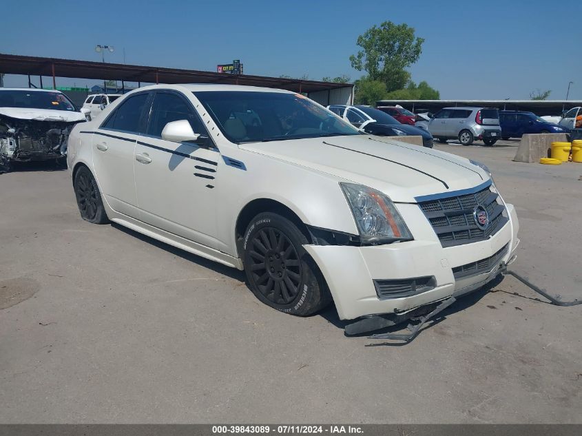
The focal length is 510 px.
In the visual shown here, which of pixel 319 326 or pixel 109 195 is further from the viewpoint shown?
pixel 109 195

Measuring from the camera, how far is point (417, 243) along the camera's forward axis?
3.23 metres

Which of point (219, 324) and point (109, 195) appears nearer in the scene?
point (219, 324)

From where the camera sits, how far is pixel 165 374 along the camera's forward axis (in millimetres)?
2988

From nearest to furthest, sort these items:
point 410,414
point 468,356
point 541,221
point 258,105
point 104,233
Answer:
point 410,414, point 468,356, point 258,105, point 104,233, point 541,221

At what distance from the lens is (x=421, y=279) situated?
10.7 feet

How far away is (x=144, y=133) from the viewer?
16.3 ft

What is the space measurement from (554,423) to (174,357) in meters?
2.16

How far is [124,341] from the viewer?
11.1 ft

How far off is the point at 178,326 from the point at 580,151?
1510 centimetres

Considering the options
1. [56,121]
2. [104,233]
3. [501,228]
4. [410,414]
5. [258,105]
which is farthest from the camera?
[56,121]

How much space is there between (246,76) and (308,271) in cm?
2433

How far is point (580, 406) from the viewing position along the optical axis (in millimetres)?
2732

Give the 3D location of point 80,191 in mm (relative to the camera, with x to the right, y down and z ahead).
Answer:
(-2567, -328, 6215)

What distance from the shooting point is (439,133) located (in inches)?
938

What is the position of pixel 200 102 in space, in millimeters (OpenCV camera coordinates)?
(-790, -1007, 4453)

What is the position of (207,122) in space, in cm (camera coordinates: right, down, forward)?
(-70, -81, 430)

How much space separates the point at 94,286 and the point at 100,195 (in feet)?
5.62

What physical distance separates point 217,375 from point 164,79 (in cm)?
2772

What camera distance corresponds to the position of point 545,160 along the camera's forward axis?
14.6m

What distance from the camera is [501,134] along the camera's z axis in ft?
84.9

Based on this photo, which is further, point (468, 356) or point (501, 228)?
point (501, 228)

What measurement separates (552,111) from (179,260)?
51015 millimetres
